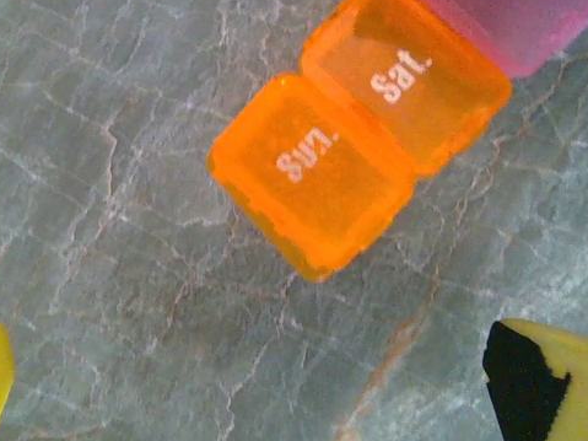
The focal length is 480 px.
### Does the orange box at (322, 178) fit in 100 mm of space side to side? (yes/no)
Yes.

